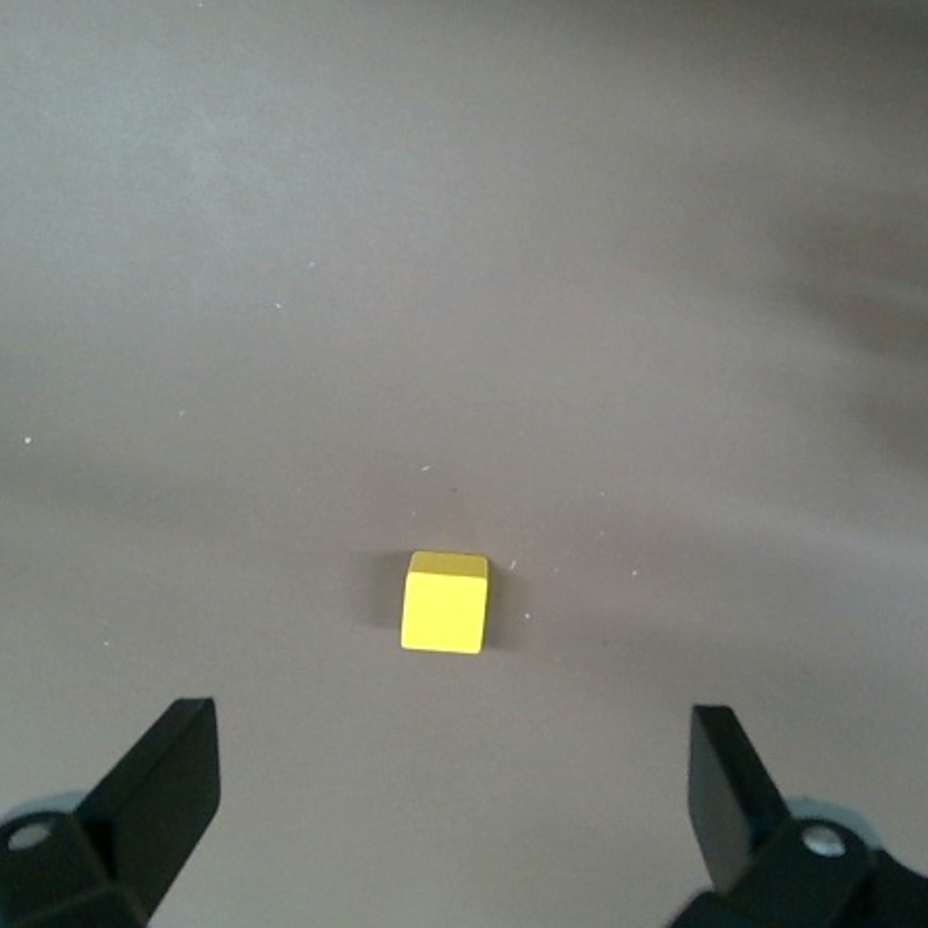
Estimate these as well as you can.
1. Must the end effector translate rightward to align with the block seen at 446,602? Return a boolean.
False
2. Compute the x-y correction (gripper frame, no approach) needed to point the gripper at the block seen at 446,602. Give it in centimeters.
You'd move 2.8 centimeters left and 8.3 centimeters down.
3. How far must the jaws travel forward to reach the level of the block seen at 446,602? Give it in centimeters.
32.4 centimeters ahead.
